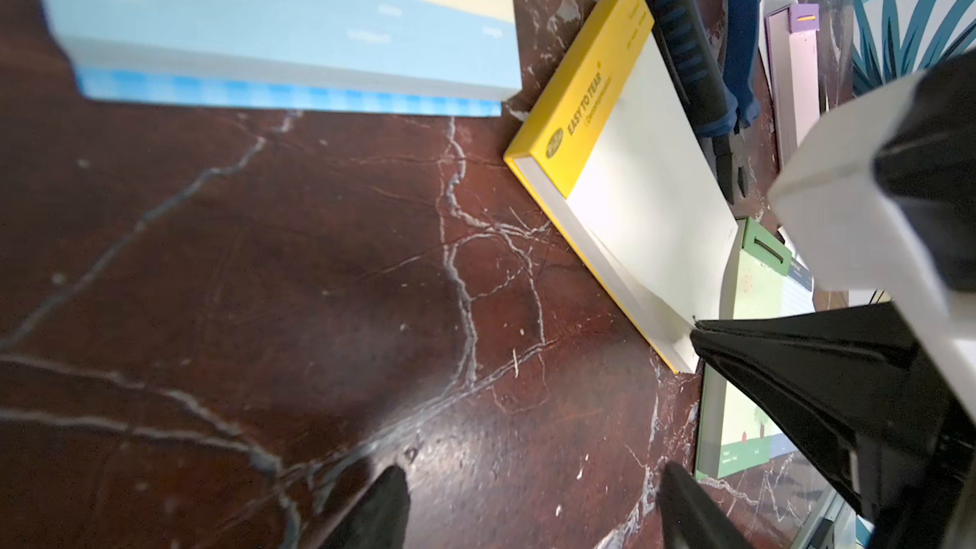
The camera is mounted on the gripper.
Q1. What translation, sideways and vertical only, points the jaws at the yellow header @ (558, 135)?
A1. 0.9 centimetres to the right / 6.3 centimetres up

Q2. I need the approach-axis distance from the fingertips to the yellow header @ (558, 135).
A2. About 7.0 centimetres

